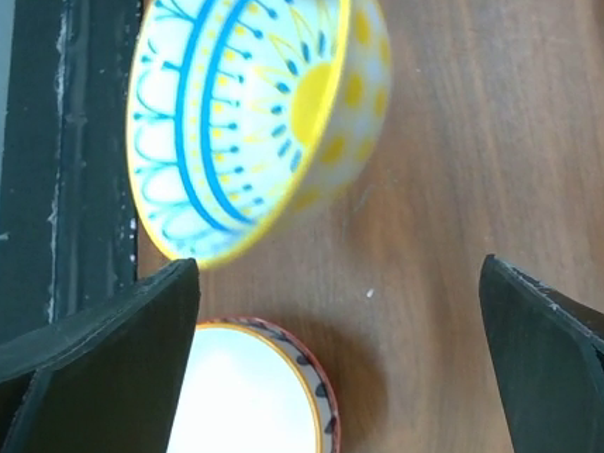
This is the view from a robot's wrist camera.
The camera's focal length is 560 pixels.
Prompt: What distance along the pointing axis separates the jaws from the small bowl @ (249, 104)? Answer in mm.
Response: Something like 91 millimetres.

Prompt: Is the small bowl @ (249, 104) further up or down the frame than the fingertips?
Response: In the frame, the small bowl @ (249, 104) appears further up.

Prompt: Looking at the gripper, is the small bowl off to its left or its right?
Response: Left, I think.

